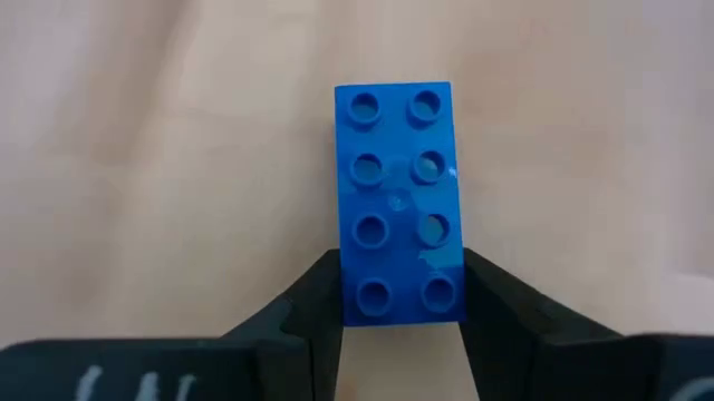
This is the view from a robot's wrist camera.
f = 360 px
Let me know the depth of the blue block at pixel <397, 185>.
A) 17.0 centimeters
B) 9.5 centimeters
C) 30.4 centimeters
B
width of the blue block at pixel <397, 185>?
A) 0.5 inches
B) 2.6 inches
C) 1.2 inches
C
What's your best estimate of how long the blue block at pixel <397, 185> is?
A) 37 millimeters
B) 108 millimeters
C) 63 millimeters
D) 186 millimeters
C
